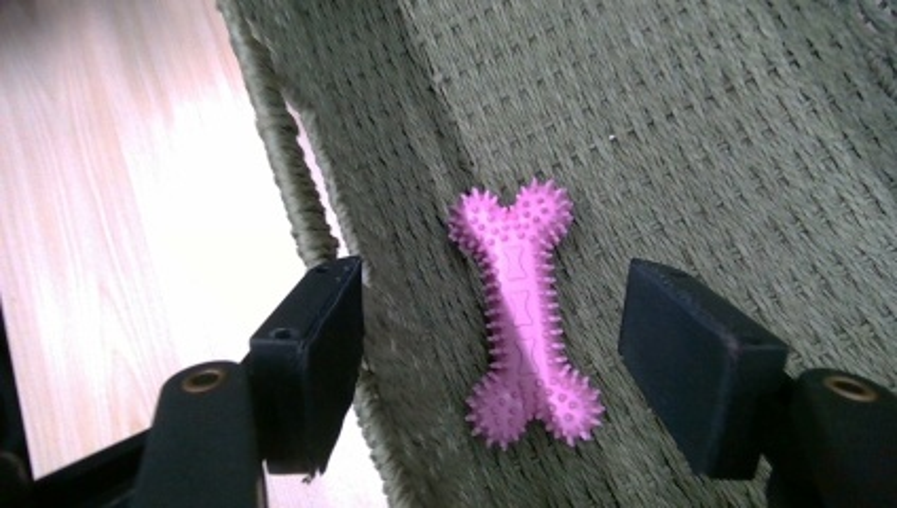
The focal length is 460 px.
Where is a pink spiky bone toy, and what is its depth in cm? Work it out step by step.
Pixel: (523, 312)
Edges: (504, 207), (537, 420)
Size in the image = √((537 − 504)² + (420 − 207)²) = 216 px
Real size ≈ 9.3 cm
Depth = focal length × real size / size in the image = 460 × 9.3 / 216 = 19.8 cm
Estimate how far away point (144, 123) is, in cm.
29.5
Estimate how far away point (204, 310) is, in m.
0.265
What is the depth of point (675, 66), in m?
0.237
